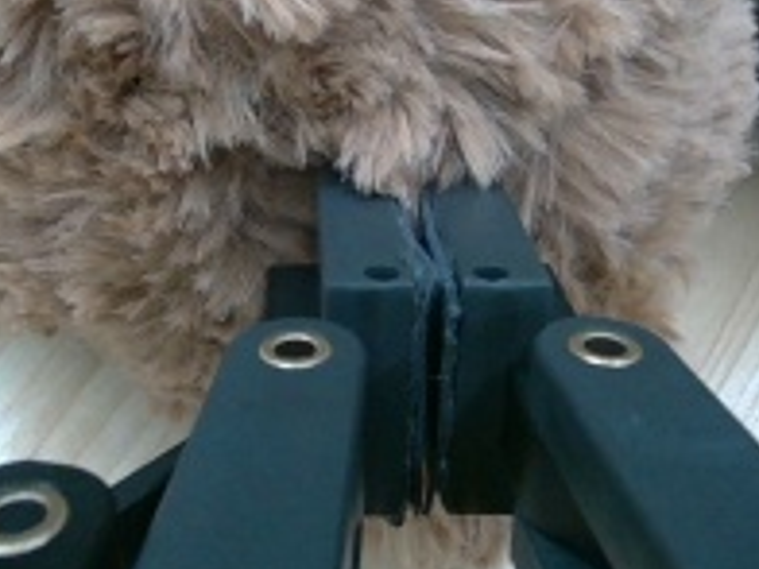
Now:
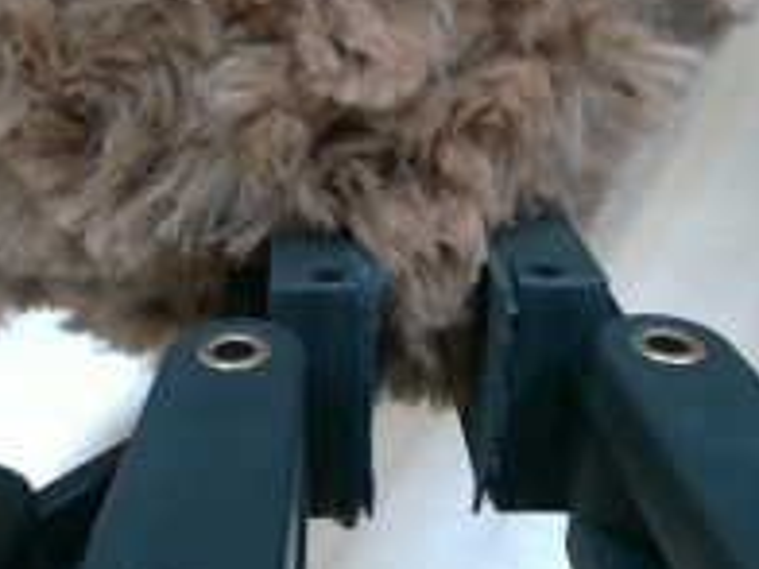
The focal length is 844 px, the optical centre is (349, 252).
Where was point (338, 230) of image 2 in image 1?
moved
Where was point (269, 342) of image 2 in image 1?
on the gripper
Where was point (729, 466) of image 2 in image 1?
on the gripper
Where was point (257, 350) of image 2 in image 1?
on the gripper
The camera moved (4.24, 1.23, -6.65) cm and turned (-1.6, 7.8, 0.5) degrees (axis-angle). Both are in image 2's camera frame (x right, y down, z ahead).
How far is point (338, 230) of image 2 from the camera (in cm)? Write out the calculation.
Same point in image 1: it moved, so can't triangulate
Depth: about 9.9 cm
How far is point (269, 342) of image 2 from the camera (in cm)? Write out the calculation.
Same point in image 1: it moves with the camera, so can't triangulate
Depth: about 8.1 cm
